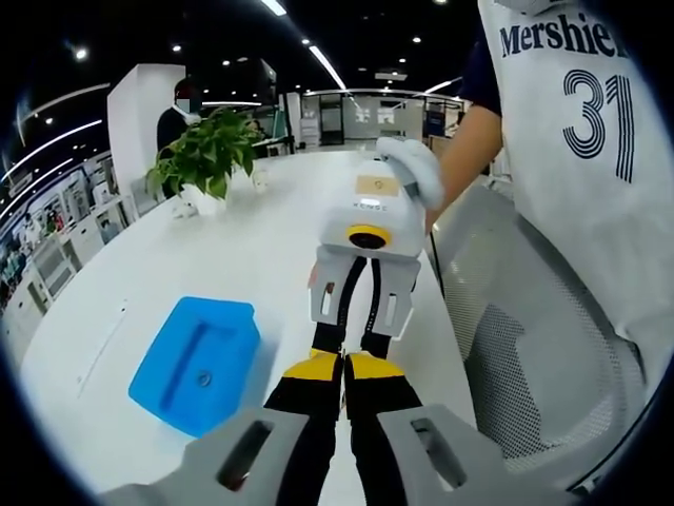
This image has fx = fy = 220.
The spot at (460, 217) appears at a camera distance of 34.7 centimeters.
The real-world distance between the container at (225, 308) and the spot at (313, 63) is approximately 538.9 centimeters.
The camera sees the potted plant at (206, 158) at a depth of 49.6 centimeters.
Of the container at (225, 308) and the spot at (313, 63), nearest the camera position is the container at (225, 308).
